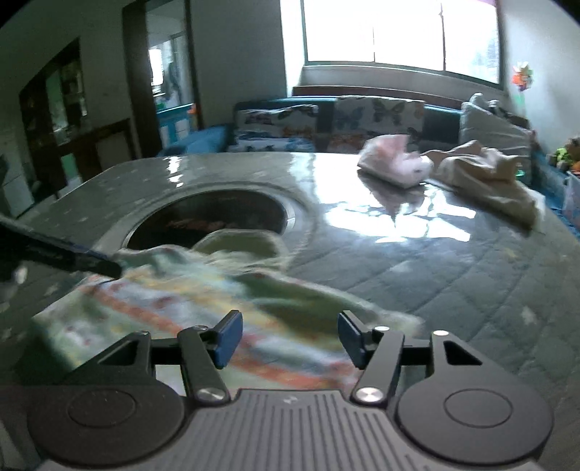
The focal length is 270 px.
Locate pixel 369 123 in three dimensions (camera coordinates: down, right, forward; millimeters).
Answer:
(-833, 526, 1580)

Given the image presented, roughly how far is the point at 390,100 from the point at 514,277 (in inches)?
66.17

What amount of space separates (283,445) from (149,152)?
3086 mm

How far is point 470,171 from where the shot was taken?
38.1cm

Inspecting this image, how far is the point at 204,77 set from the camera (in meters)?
1.845

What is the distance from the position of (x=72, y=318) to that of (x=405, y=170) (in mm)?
472

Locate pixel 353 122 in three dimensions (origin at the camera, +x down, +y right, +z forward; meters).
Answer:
(-0.851, 0.428, 1.613)

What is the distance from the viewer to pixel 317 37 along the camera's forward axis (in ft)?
6.730

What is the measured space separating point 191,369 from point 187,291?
0.151 m

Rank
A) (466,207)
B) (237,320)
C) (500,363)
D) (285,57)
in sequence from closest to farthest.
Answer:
1. (237,320)
2. (500,363)
3. (466,207)
4. (285,57)

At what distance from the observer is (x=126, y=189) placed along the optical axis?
512 mm

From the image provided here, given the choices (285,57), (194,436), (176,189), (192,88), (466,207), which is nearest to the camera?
(194,436)

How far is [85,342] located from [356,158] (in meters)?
0.550

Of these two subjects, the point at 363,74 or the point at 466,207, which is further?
the point at 363,74

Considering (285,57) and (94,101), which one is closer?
(285,57)

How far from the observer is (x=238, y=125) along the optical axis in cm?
181.3

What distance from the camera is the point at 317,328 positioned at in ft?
0.590

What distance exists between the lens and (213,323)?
0.182 meters

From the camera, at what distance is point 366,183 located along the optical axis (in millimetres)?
424

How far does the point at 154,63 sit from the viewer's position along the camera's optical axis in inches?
115.96

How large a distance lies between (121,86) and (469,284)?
3136 mm

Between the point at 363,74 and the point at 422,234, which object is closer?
the point at 422,234

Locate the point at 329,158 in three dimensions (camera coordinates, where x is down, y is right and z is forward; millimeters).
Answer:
(-193, 85, 542)
